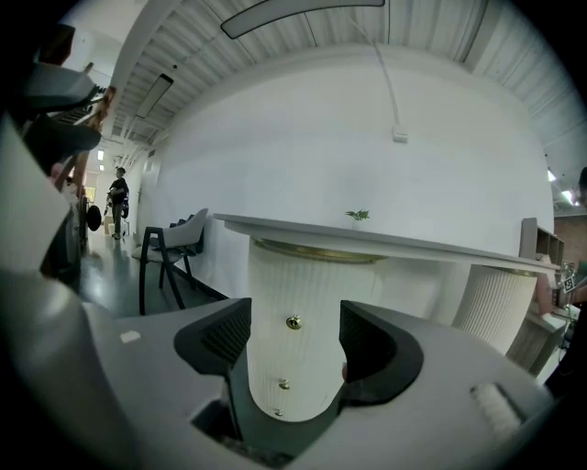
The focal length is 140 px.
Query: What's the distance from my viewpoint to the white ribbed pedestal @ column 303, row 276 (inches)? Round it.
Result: approximately 8 in
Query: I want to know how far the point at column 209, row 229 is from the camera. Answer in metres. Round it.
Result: approximately 1.01 m
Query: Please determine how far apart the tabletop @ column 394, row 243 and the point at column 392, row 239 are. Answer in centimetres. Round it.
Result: approximately 1 cm
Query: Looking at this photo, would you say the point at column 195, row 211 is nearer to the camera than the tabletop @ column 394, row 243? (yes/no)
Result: no
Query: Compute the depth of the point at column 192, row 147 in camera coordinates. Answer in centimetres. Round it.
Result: approximately 115 cm
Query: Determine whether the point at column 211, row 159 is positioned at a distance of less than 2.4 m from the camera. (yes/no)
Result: yes
